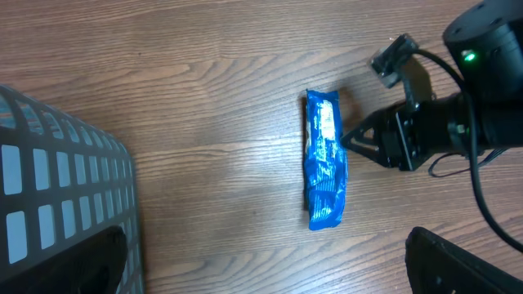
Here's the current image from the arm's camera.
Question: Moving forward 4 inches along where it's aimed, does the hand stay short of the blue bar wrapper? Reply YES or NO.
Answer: YES

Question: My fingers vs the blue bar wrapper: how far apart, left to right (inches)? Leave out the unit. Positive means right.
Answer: 3.4

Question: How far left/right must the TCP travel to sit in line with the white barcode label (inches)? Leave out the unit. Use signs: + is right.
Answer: 3.5

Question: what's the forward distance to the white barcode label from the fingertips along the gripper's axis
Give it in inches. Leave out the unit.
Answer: 10.6

